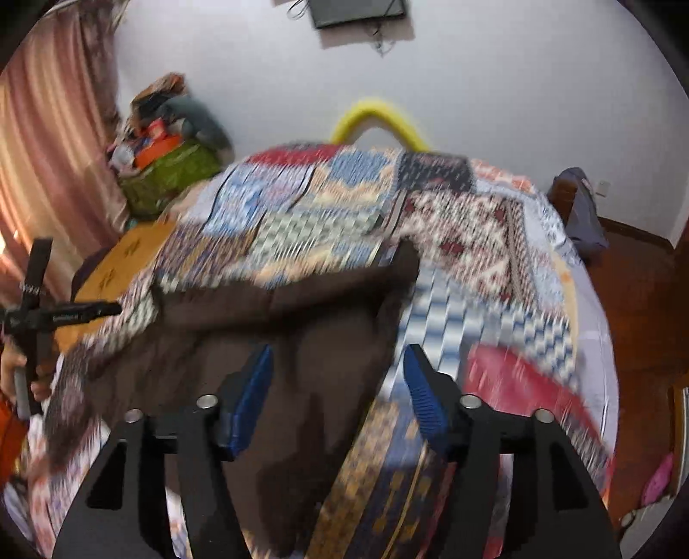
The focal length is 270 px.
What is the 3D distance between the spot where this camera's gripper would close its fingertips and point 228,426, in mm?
72

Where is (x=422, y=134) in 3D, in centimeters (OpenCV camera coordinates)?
(40.2, -70.6, 105.5)

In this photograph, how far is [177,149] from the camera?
1.157 metres

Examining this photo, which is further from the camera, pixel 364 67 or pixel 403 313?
pixel 364 67

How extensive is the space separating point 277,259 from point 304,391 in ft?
0.746

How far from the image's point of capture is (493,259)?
300 millimetres

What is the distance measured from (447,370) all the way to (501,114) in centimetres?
123.5

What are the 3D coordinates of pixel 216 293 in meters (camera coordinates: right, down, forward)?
(-0.145, 0.009, 0.299)

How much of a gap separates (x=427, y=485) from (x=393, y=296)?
145mm

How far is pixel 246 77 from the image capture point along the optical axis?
1.022m

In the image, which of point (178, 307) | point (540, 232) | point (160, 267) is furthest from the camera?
point (160, 267)

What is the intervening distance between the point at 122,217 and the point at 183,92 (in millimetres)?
896

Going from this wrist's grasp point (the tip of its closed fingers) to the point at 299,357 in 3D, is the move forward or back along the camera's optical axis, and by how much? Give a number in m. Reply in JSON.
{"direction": "forward", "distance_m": 0.074}

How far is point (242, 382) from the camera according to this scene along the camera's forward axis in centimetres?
8.5

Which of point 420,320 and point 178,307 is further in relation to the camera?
point 178,307

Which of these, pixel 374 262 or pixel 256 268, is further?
pixel 256 268

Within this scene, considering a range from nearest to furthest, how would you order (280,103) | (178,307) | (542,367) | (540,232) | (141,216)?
(542,367)
(178,307)
(540,232)
(280,103)
(141,216)

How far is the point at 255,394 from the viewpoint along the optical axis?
8.6cm

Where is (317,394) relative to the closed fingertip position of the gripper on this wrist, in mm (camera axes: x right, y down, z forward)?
(-15, 41, 50)

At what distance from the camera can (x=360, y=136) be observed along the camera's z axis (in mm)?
1150

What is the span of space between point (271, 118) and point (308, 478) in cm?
151.1

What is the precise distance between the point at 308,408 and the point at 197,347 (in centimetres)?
14.0

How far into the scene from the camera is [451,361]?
0.577ft

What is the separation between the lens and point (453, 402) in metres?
0.075

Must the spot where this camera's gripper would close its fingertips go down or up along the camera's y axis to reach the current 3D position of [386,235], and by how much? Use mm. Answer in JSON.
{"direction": "up", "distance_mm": 108}

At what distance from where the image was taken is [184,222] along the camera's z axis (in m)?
0.547

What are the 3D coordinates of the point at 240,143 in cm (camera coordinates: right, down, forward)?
(-57.7, -85.5, 136.2)
